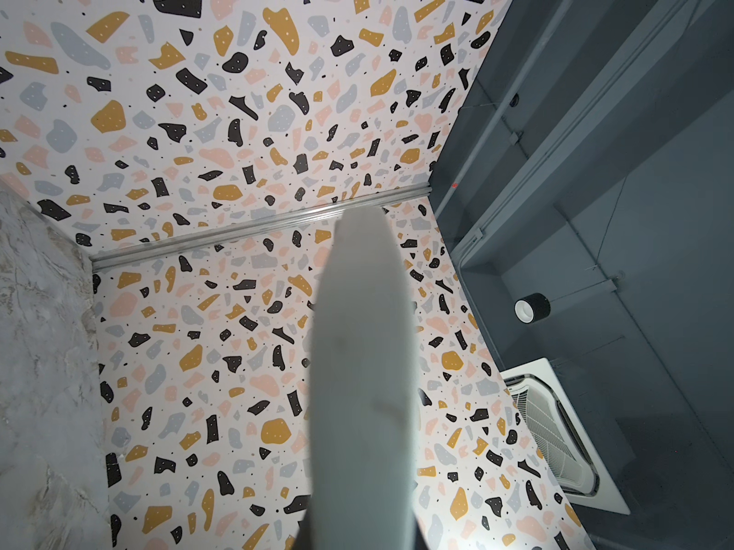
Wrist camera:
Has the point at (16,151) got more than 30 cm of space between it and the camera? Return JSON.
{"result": true}
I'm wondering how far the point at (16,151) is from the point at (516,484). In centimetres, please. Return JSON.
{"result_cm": 117.9}
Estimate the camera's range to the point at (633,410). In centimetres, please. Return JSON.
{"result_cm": 239.5}
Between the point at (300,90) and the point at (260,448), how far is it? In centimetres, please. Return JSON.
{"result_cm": 69.6}
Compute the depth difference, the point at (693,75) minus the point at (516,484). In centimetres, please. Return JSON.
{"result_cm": 114.4}
